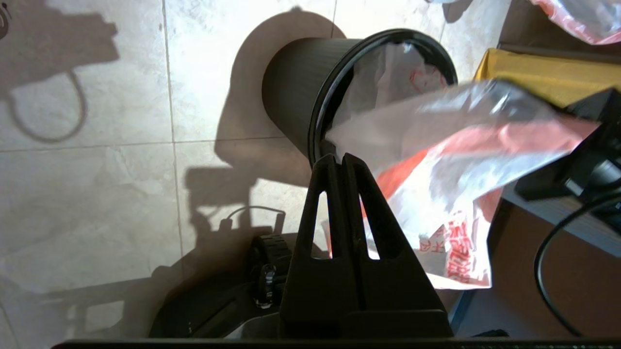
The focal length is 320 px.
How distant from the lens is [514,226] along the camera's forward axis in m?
1.165

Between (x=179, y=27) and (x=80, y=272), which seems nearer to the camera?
(x=179, y=27)

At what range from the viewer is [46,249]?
556 millimetres

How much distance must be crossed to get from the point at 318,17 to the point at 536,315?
1232 millimetres

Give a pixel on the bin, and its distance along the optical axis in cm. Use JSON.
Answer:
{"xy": [296, 91], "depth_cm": 44.9}

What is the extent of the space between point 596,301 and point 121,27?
4.467 ft

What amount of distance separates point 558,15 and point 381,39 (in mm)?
344

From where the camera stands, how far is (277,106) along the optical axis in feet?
1.738

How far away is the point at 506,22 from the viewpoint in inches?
30.94

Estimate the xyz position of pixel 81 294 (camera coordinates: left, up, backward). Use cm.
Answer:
(45.4, -23.1, -61.8)

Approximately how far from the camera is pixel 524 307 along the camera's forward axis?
3.755ft

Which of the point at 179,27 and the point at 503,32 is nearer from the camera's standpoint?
the point at 179,27

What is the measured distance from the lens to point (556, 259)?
1024 millimetres

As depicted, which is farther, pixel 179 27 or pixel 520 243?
pixel 520 243

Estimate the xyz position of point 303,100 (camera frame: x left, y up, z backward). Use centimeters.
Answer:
(0.9, 10.6, -42.4)

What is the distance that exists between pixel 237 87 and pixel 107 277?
1.509ft

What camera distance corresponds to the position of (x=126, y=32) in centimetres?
48.0

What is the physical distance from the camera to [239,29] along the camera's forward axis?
1.794ft
